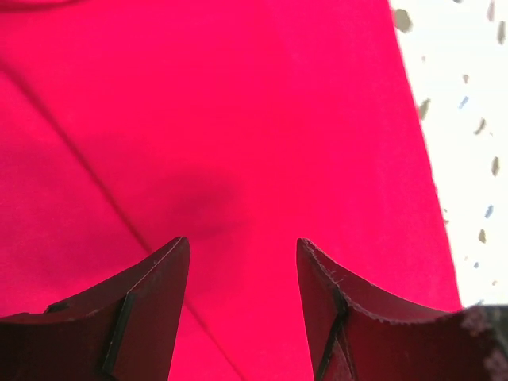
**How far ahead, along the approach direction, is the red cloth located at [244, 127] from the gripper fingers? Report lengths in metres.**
0.081

